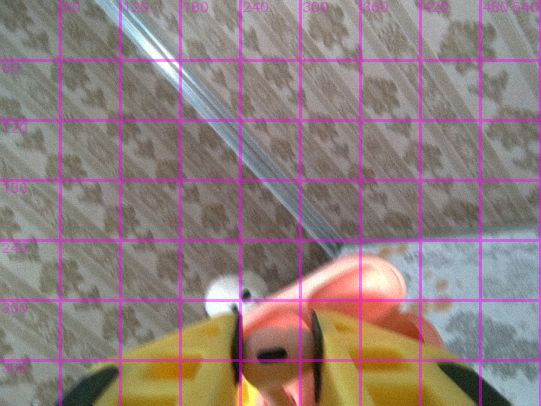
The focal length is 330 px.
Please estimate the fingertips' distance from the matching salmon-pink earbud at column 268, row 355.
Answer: 1.1 cm
